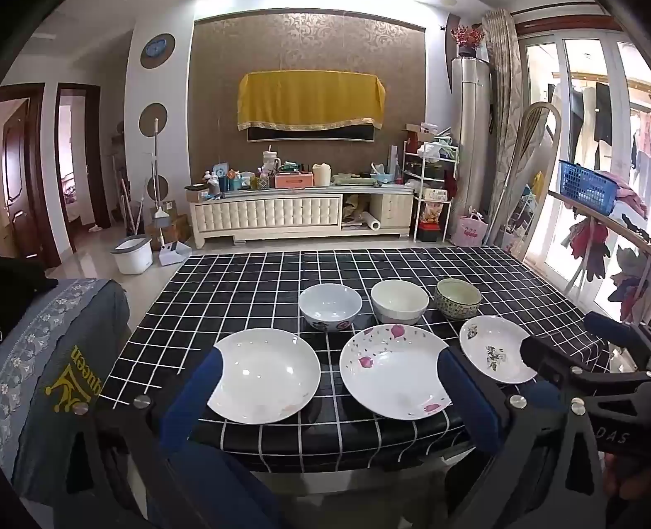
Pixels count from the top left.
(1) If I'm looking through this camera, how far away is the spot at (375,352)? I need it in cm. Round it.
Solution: Close to 40 cm.
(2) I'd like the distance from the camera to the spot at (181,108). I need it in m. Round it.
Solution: Close to 1.60 m.
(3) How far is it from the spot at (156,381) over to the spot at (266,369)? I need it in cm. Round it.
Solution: 19 cm
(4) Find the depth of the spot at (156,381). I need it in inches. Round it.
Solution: It's 12 in away.
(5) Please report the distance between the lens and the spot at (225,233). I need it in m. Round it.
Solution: Depth: 1.82 m.
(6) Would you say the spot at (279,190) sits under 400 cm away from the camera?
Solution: Yes.
